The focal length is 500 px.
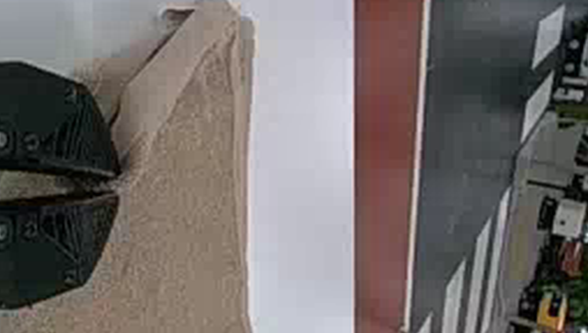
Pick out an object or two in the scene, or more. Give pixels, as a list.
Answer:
- towel (167, 292)

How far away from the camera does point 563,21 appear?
7.302m

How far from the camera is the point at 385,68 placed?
2.586 m

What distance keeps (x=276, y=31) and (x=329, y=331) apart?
318mm

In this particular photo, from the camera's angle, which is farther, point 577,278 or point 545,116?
point 577,278

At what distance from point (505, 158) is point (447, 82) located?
2.673m

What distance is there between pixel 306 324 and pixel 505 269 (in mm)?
7454

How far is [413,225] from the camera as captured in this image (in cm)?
342.3

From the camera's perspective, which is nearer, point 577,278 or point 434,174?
point 434,174

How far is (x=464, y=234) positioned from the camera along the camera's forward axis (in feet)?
15.490

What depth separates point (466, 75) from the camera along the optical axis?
3797mm

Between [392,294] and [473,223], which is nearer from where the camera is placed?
[392,294]

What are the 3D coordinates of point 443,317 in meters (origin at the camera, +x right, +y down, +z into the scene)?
(1.393, 1.419, 4.639)

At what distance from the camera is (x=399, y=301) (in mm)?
3550

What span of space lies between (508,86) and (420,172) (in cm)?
232.3

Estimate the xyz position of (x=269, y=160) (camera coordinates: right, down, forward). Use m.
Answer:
(-0.018, -0.004, 0.376)

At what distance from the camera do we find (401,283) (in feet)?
11.476

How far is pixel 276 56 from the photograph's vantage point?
359 mm
